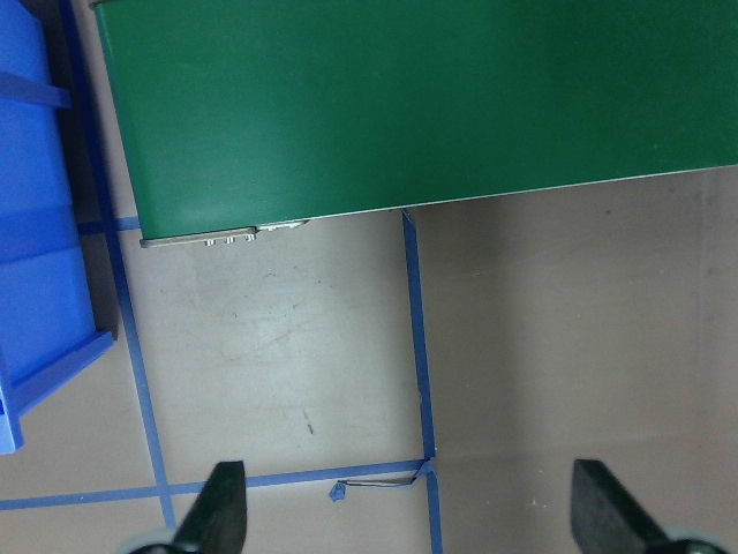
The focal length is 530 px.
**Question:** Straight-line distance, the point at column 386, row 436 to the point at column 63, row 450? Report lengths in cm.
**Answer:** around 28.4 centimetres

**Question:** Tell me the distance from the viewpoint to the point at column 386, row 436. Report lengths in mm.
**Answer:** around 471 millimetres

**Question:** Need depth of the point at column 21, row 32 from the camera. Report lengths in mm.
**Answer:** around 366 millimetres

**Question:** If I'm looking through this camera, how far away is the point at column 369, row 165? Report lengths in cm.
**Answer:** around 35.3 centimetres

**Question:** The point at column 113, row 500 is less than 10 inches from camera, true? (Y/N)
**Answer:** N

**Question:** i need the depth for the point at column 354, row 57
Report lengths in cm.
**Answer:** around 34.1 centimetres

